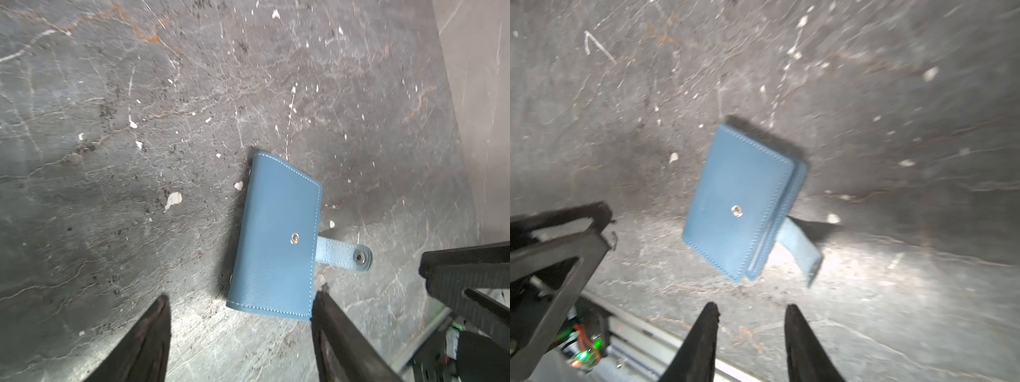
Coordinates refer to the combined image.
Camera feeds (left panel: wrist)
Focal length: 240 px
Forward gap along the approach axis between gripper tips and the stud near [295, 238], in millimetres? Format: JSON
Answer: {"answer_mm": 83}
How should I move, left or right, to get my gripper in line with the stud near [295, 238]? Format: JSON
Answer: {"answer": "right"}
